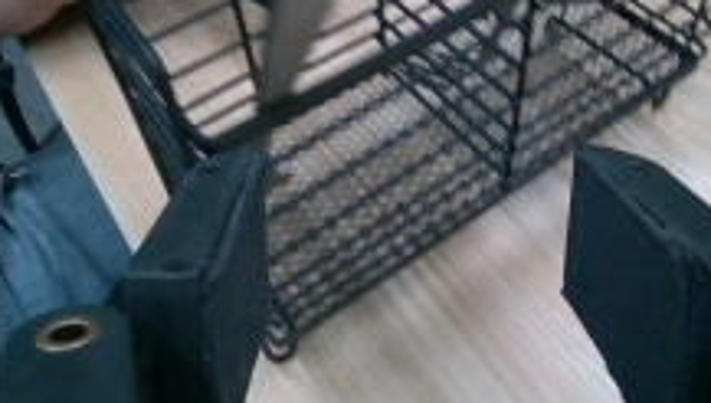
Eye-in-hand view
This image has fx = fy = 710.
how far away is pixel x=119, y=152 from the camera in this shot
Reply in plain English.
320 millimeters, roughly.
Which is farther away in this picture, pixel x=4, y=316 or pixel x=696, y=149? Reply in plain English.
I think pixel x=4, y=316.
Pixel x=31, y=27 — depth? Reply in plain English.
About 337 millimeters.
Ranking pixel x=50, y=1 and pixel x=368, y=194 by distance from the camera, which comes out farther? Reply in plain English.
Farther: pixel x=50, y=1
